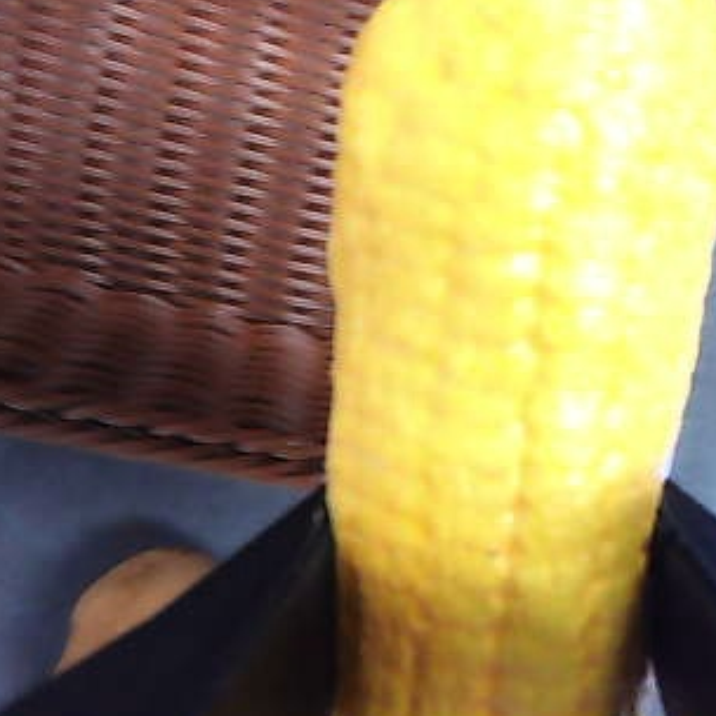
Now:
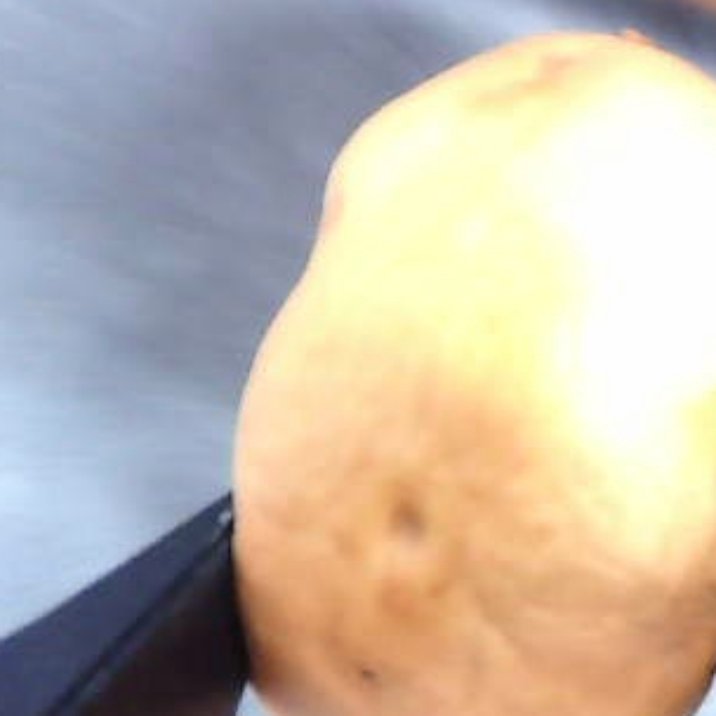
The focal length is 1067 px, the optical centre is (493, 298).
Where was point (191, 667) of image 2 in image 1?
moved
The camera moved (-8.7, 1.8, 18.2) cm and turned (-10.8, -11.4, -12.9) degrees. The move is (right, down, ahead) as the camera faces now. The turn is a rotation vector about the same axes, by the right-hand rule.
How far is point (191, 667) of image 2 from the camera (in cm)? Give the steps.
In image 1: it moved, so can't triangulate
Depth ≈ 12.3 cm
